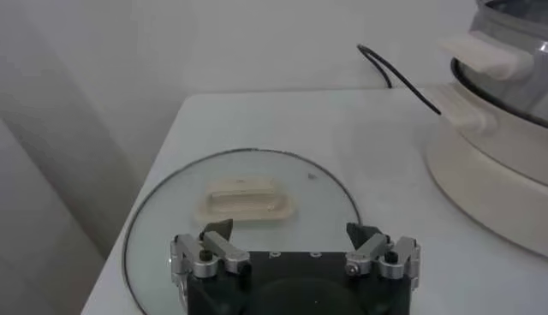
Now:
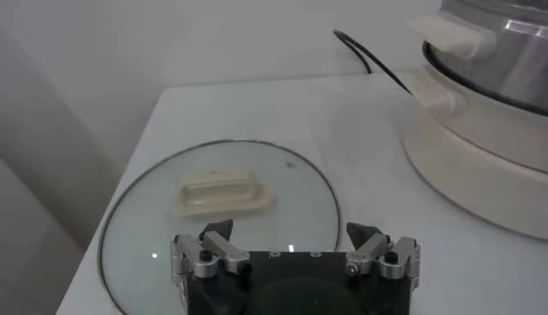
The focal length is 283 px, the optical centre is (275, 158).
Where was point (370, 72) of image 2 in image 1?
[390, 86]
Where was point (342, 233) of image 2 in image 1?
hidden
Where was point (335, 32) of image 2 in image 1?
[359, 47]
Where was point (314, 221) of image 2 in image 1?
[336, 234]
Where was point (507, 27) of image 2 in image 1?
[542, 49]
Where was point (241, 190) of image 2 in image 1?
[264, 199]
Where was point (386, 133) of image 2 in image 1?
[408, 149]
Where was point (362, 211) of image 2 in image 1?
[384, 227]
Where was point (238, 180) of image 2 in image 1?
[263, 189]
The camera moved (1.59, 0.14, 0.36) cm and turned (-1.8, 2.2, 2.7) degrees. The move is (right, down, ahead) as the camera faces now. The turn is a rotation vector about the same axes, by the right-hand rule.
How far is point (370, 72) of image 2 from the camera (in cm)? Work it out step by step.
In image 1: (390, 86)
Lens distortion: small
Without the rotation = (390, 86) rotated by (1.8, -2.2, -2.7) degrees = (375, 73)
Parallax in x = 375 − 370 = 5 px, too small to triangulate
Depth ≈ 62.4 cm
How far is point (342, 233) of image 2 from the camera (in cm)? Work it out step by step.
In image 1: hidden, so can't triangulate
Depth ≈ 32.0 cm
